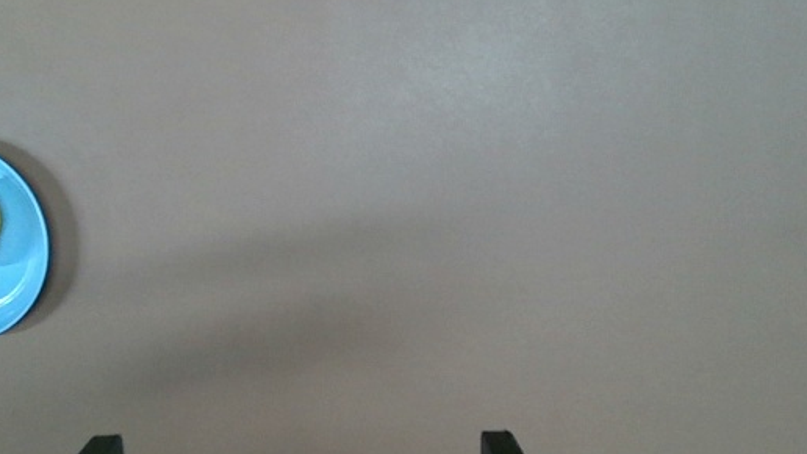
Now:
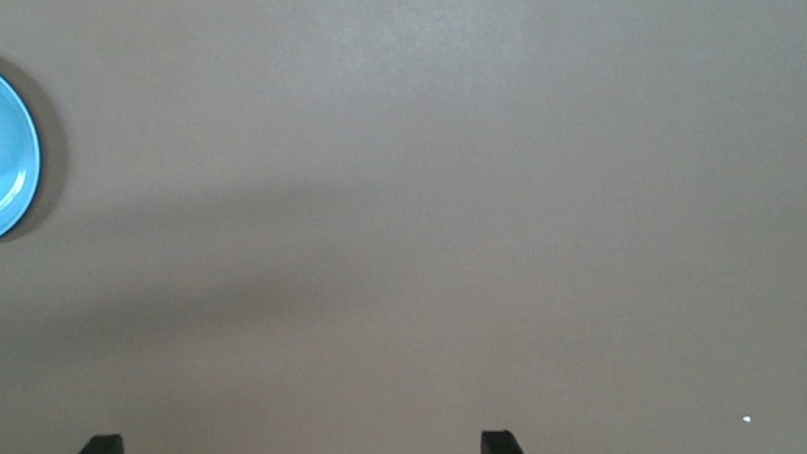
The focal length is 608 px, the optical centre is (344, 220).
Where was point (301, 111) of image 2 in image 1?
[315, 180]
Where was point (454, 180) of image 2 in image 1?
[487, 245]
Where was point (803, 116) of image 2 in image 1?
out of view
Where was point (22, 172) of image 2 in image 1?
[33, 258]
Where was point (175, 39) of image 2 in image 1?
[181, 114]
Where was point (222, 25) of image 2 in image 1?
[229, 96]
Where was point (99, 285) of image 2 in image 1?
[115, 373]
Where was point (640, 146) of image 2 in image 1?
[698, 195]
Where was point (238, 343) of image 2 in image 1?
[262, 431]
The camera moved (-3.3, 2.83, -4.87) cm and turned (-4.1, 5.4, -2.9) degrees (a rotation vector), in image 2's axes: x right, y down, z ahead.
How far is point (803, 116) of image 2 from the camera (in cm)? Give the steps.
In image 1: out of view, so can't triangulate
Depth ≈ 61.5 cm
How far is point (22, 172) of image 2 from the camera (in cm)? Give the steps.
In image 1: (33, 258)
Lens distortion: small
With the camera's turn undone = (33, 258) rotated by (4.1, -5.4, 2.9) degrees = (-43, 197)
Parallax in x = -43 − 22 = -65 px
Pixels from centre = -43 − 344 = -387 px
Depth = (focal length × move right − pixels from centre × move ahead) / parallax = (608 × (-3.3) − (-387) × (-4.87)) / (-65) = (-2006.4 − 1884.69) / (-65) = -3891.09 / (-65) = 59.9 cm
